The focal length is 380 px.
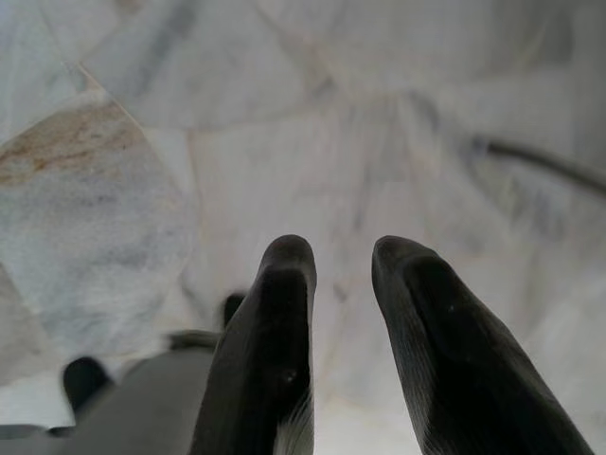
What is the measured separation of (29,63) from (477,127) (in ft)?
2.88

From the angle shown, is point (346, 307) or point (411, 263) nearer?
point (411, 263)

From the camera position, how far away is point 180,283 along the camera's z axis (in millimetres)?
661

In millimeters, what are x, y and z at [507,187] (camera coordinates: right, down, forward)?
(415, -72, 779)

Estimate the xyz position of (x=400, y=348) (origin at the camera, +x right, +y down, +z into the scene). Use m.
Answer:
(0.020, 0.026, 0.080)

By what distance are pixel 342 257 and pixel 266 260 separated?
1.963 ft

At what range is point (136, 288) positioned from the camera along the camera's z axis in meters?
0.66

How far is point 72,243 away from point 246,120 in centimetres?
37.2

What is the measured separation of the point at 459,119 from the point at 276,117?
0.38 meters

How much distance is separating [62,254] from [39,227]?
64mm

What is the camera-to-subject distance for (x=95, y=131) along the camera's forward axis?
2.254ft

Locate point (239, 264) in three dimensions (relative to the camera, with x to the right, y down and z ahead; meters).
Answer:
(-0.113, 0.074, 0.671)

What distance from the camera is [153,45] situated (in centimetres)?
71.2

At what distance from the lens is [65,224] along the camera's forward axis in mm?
664

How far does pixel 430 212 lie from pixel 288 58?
39.7 centimetres

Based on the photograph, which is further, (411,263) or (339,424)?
(339,424)

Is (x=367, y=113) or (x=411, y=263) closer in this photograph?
(x=411, y=263)

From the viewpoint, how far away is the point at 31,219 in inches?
26.09

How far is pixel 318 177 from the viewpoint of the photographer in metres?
0.70

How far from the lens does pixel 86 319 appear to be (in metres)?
0.65

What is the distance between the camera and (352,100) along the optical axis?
73.6 cm
